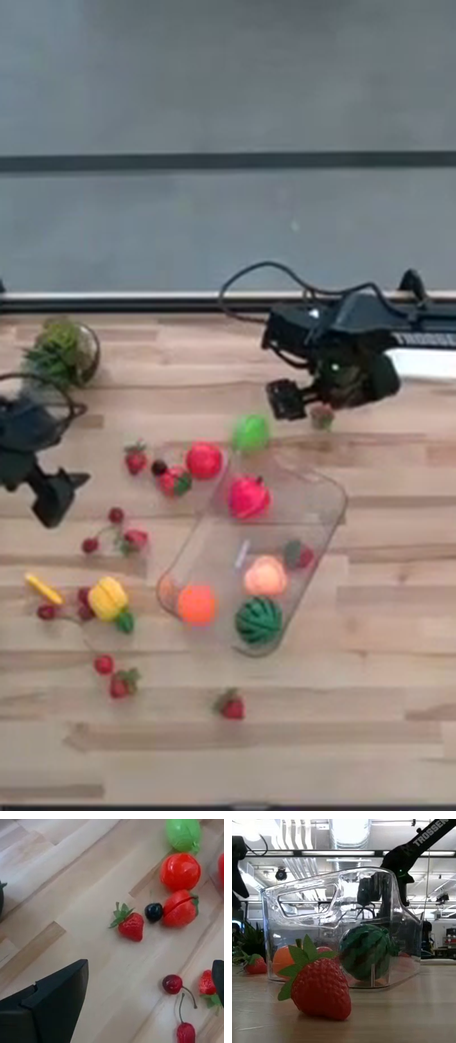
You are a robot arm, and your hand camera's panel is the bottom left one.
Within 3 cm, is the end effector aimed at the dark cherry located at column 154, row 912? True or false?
true
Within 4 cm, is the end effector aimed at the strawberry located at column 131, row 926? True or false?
true
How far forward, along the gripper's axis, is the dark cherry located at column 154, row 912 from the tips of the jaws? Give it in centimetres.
15.3
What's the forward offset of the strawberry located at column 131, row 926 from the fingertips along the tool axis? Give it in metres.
0.133
